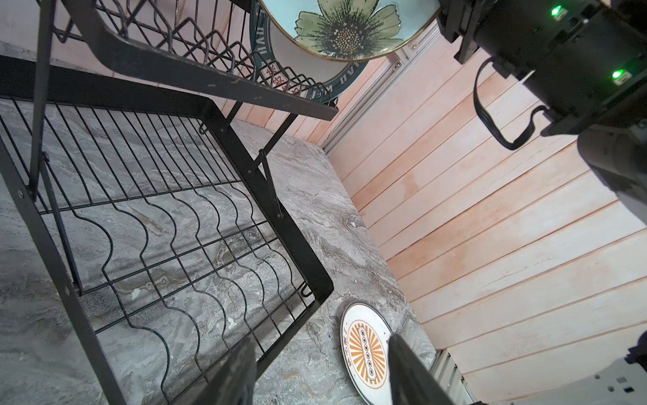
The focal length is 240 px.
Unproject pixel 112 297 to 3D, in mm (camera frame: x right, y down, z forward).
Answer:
(-227, 96, 254)

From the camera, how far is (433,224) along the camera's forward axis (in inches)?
28.53

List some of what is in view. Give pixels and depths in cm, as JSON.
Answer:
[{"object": "table", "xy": [330, 220], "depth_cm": 64.8}, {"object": "sunburst plate", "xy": [364, 354], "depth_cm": 45.2}]

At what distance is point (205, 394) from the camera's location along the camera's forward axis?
2.53 inches

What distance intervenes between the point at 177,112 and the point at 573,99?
1.737ft

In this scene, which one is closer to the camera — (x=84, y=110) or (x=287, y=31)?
(x=287, y=31)

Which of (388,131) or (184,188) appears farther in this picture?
(388,131)

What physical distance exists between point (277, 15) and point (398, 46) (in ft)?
0.395

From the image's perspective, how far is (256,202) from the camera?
45.7cm

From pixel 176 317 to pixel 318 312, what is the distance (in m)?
0.237

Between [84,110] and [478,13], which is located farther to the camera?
[84,110]

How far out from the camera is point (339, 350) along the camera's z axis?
0.423 metres

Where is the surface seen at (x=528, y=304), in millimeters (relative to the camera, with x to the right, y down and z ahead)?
(509, 236, 592)

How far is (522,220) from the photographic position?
1.991 ft

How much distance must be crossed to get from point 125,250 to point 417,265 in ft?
2.342

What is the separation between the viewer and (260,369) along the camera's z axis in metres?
0.283

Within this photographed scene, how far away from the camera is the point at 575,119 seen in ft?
0.626

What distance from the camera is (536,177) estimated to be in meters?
0.594
